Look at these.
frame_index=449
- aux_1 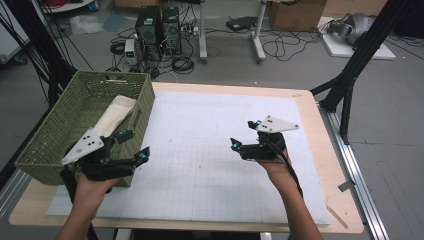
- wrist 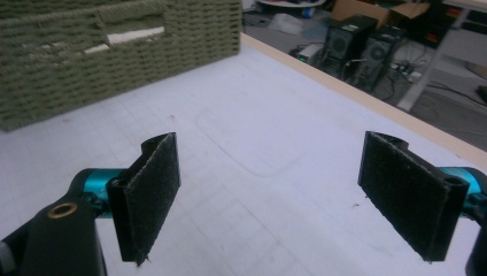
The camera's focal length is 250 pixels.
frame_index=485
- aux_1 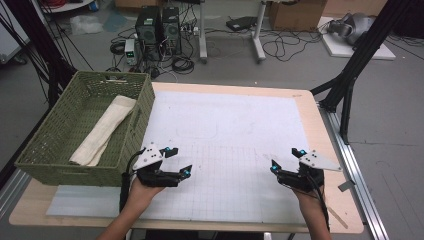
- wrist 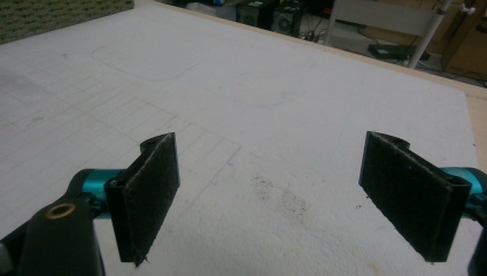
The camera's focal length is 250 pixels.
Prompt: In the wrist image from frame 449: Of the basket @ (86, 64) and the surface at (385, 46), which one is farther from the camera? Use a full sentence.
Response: Of the surface at (385, 46) and the basket @ (86, 64), the more remote from the camera is the surface at (385, 46).

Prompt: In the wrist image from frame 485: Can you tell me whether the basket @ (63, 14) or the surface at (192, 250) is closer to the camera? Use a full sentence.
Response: In the depth comparison of the basket @ (63, 14) and the surface at (192, 250), the closer one is the surface at (192, 250).

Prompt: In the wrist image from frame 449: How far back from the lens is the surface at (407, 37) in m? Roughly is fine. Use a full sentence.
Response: The range from the camera to the surface at (407, 37) is 2.5 m.

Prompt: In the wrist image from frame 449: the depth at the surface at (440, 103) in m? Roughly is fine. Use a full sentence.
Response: Looking through the camera, the surface at (440, 103) is about 1.6 m away.

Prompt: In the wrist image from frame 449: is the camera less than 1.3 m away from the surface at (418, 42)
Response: No

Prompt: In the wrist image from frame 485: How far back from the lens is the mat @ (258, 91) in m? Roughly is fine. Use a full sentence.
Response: Along the camera's viewing axis, the mat @ (258, 91) is 0.3 m out.

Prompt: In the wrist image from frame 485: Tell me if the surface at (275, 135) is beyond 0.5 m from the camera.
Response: No

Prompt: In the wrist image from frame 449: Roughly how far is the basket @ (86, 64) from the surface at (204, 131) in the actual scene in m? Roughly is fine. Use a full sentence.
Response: The straight-line distance between the basket @ (86, 64) and the surface at (204, 131) is 0.2 m.

